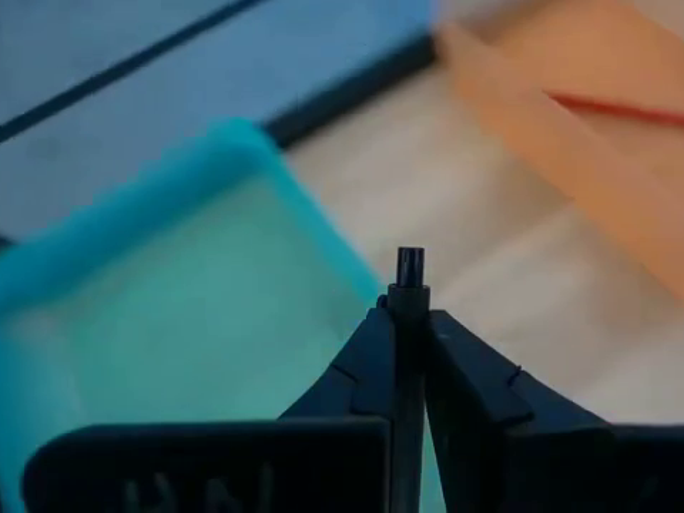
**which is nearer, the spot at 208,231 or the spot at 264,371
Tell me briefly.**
Should be the spot at 264,371.

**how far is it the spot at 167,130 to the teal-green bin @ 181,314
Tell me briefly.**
It's about 117.0 cm.

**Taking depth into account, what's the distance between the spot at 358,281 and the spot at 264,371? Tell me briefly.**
I get 7.7 cm.

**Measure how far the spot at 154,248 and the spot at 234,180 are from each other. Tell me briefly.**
Around 7.0 cm.

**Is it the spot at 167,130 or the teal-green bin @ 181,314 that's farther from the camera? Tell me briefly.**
The spot at 167,130 is farther.

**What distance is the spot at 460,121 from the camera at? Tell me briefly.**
Approximately 32.8 cm.

